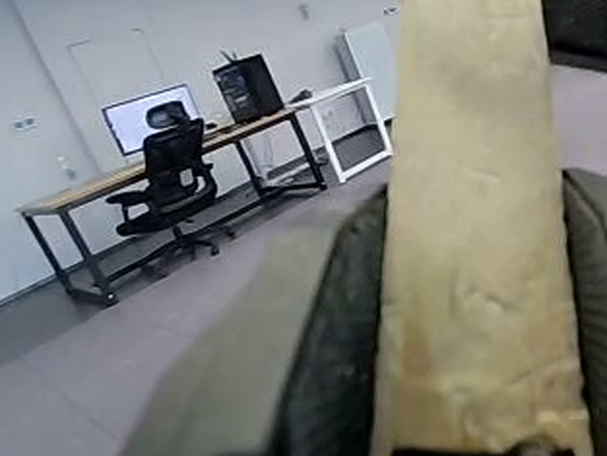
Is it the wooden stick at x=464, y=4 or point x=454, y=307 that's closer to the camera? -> point x=454, y=307
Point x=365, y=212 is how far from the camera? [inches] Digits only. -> 3.2
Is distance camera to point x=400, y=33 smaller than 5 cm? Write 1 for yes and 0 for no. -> 0
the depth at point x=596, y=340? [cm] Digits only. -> 6.6
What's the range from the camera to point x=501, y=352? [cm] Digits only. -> 7.4
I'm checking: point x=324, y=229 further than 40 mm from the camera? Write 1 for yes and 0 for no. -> 1
